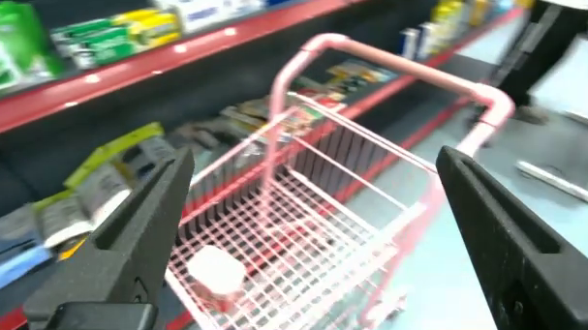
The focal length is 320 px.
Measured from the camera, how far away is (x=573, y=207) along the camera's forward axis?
5.027ft

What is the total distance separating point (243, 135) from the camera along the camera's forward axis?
1012 mm

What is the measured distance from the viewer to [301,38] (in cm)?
126.1

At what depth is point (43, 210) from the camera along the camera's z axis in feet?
2.716

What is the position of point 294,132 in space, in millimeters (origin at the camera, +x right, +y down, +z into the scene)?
(3, -107, 1042)

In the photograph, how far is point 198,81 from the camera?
1.037 meters

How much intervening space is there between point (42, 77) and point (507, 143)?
2.063 metres

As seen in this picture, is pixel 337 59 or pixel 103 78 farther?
pixel 337 59

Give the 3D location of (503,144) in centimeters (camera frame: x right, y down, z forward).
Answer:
(117.9, -11.4, 179.4)

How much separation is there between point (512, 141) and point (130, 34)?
1.981 meters

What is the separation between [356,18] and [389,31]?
32.3cm

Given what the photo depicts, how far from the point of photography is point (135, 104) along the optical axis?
0.927 m

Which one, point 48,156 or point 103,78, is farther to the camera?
point 48,156

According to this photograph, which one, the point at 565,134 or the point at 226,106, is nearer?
the point at 226,106

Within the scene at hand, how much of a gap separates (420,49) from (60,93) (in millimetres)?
1366

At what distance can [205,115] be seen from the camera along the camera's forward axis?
43.40 inches

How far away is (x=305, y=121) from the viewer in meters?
1.085
